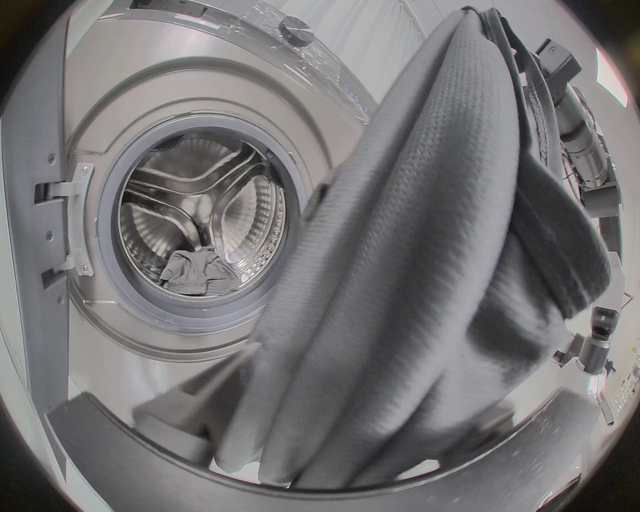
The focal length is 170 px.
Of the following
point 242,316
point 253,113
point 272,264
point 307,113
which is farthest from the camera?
point 272,264

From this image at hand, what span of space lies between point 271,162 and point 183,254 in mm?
254

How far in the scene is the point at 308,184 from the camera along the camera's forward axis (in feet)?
0.958

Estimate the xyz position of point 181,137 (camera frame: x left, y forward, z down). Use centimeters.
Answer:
(16.9, 15.1, -14.4)

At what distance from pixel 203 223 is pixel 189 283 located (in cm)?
21.5

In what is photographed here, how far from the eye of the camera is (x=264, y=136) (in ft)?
0.663

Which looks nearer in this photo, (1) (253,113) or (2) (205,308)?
(1) (253,113)

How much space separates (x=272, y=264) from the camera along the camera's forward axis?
1.176 ft

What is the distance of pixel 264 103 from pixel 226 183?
306mm

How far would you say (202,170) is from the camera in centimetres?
37.2

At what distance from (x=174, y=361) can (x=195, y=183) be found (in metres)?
0.405

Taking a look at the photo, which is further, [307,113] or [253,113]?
[307,113]

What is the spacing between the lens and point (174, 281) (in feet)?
0.872

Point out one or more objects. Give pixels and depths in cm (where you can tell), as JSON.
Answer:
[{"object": "hanging cloth", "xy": [413, 267]}, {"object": "drum", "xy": [200, 200], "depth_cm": 39.0}]

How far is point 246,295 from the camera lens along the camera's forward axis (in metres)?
0.328

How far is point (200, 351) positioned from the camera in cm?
24.3

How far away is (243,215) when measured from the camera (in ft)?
1.707

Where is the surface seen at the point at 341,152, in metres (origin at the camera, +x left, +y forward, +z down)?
(-0.042, 0.298, -0.196)
